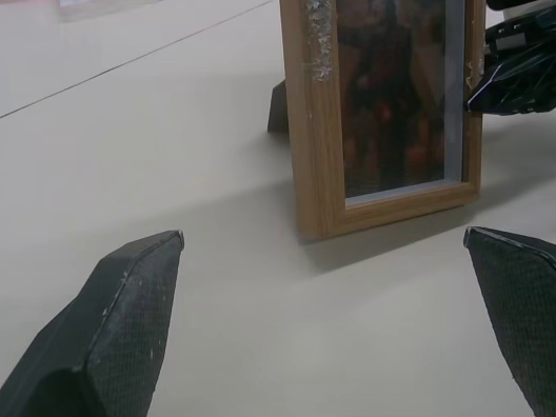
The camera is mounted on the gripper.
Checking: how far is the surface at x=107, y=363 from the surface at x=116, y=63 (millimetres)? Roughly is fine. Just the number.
376

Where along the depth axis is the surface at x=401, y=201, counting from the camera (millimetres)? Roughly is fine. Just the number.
219

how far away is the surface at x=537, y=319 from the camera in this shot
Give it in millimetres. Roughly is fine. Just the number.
74

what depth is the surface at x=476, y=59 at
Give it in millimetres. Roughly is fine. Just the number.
214

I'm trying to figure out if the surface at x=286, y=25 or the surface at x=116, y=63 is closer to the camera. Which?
surface at x=286, y=25

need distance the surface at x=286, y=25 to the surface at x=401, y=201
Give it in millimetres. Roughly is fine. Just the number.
105

